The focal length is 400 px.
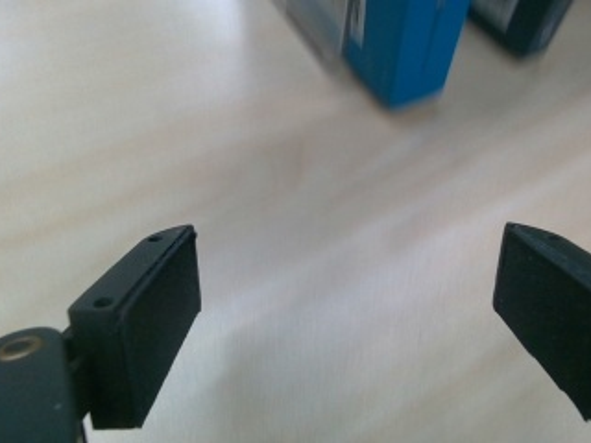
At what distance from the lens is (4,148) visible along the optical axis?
0.581 feet

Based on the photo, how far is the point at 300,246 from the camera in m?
0.154

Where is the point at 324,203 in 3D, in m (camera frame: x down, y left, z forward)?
(-0.007, -0.012, 0.163)

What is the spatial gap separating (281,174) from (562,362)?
0.120 meters

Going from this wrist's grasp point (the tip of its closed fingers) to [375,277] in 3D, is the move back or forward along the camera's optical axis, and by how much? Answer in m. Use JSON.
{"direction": "forward", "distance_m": 0.034}

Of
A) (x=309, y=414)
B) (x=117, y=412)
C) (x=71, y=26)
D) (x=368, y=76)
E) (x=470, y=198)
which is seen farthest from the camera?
(x=71, y=26)

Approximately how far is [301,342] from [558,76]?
18.7cm

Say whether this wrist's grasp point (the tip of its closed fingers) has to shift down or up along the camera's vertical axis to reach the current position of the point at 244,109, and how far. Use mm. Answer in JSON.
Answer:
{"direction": "up", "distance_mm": 60}

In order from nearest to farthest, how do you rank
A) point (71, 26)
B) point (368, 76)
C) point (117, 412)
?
1. point (117, 412)
2. point (368, 76)
3. point (71, 26)

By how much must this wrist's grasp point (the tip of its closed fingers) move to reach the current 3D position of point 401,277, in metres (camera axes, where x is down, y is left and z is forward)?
(0.013, -0.026, 0.034)

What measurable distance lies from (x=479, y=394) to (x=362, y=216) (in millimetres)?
74

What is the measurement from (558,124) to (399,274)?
11.3 cm

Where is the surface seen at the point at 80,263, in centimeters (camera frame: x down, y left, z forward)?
(1.5, 8.0, 15.1)

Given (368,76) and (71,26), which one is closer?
(368,76)

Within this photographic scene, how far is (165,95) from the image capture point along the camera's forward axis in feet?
0.630

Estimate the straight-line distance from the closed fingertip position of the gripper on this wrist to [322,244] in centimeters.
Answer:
4.1

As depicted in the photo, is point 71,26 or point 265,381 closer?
point 265,381

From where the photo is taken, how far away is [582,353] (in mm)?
70

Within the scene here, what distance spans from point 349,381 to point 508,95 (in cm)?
15.7

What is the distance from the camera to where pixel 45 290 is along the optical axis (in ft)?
0.478

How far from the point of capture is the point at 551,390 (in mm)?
128

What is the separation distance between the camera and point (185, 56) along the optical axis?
20.5 centimetres

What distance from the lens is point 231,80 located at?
197 mm

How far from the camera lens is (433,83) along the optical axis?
18.2cm

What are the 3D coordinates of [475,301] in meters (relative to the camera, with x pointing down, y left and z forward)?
(0.029, -0.065, 0.142)

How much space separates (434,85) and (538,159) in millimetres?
57
